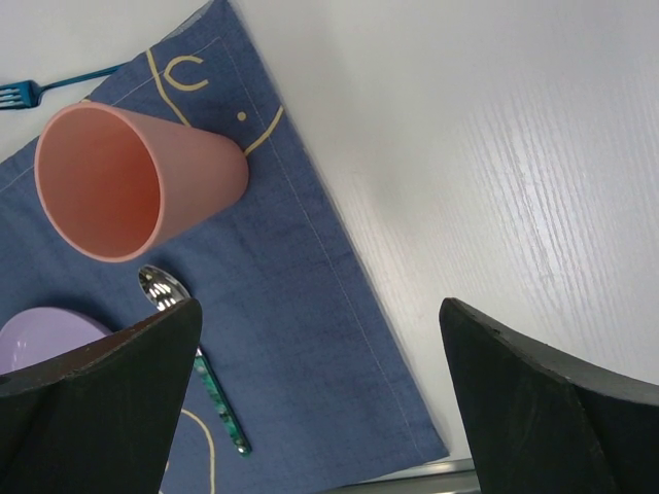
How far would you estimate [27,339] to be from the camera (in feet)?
1.402

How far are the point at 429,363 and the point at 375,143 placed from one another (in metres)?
0.182

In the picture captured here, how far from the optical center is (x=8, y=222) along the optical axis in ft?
1.337

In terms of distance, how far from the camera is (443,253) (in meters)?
0.307

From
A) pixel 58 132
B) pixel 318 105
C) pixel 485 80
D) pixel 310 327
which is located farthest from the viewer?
pixel 310 327

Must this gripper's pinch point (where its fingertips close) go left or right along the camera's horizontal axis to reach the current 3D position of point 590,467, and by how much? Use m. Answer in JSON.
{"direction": "right", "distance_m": 0.047}

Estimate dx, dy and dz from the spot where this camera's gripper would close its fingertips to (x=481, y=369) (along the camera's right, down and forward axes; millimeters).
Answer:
(46, 13, -38)

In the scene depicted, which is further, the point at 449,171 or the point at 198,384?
the point at 198,384

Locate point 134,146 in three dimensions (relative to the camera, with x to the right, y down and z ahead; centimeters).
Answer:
(-13.5, -7.2, 27.6)

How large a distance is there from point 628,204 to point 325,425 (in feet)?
0.972

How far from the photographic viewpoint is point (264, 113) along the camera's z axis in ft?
1.027

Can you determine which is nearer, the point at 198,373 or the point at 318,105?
the point at 318,105

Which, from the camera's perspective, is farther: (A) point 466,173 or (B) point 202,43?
(B) point 202,43

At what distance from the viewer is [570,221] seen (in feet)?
0.921

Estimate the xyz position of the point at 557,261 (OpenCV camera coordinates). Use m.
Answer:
(0.164, 0.008, 0.288)

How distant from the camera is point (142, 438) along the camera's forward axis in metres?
0.102

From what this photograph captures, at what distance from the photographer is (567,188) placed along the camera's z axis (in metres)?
0.277

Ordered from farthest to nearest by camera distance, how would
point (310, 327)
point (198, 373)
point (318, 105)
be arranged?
point (198, 373) → point (310, 327) → point (318, 105)

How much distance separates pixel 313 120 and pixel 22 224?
322 millimetres

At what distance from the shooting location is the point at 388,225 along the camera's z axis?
31.3 centimetres

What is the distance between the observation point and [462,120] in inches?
11.19

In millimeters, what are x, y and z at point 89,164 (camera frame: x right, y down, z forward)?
(-152, -55, 253)

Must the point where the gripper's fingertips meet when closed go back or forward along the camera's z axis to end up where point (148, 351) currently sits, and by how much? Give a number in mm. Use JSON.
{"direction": "back", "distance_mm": 44}

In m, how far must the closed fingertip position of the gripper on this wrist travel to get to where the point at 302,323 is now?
0.204

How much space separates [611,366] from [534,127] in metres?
0.185

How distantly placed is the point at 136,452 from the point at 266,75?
0.278 meters

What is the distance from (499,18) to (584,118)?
3.45 inches
